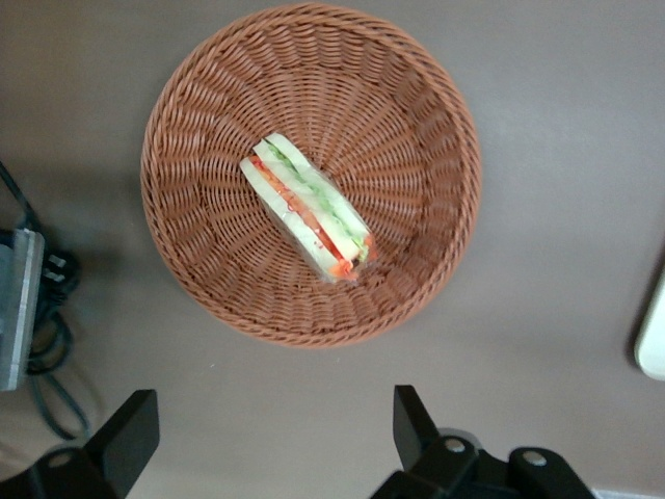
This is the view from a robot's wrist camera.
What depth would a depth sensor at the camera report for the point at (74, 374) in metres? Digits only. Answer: 0.45
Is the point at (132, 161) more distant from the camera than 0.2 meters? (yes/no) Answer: yes
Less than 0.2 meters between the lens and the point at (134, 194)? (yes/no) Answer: no
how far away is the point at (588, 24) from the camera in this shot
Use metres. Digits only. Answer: 0.37
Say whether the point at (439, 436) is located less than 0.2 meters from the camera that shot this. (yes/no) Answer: yes
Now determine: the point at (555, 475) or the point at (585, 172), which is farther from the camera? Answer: point at (585, 172)
